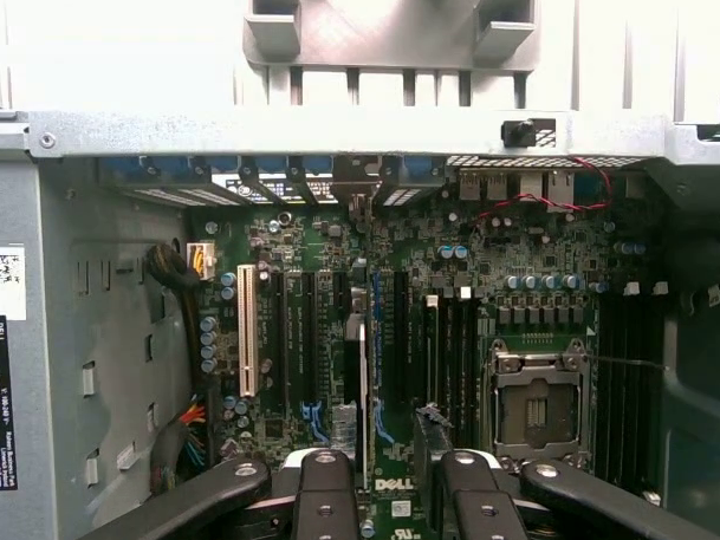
- Need depth of the green motherboard at 461,225 from the camera. Roughly is fine.
- 31 cm
- The processor socket at 536,402 closer than 19 cm to the lens? True or false?
- False
- If you stretched a string from the processor socket at 536,402 straight to pixel 704,372, how long would it be? Roughly is fine.
- 10 cm
